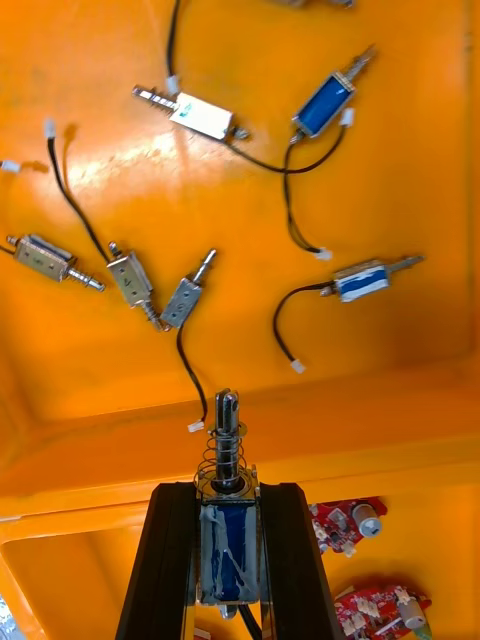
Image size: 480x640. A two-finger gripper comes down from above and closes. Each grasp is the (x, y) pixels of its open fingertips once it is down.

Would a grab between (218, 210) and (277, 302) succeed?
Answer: No

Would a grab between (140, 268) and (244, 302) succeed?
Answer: No

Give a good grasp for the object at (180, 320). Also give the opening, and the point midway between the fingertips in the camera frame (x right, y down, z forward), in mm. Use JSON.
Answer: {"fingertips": [[166, 268], [218, 300]], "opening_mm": 37, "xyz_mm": [-23, -15, 237]}

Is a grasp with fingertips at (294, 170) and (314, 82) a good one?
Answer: No

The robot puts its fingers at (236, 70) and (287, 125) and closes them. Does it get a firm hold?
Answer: No

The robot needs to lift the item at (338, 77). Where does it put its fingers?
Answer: [[295, 81], [344, 135]]

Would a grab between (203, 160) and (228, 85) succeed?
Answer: Yes

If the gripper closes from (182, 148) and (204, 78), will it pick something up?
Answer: Yes

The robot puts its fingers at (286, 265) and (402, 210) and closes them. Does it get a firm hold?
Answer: No

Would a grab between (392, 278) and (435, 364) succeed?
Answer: No

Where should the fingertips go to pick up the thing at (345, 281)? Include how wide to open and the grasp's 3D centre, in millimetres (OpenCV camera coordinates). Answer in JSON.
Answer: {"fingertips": [[348, 247], [367, 306]], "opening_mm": 38, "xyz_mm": [75, -19, 230]}

